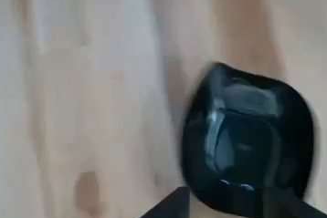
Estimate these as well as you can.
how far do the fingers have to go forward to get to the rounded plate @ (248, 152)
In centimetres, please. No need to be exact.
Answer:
About 7 cm.
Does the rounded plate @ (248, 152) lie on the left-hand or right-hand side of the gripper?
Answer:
Right.
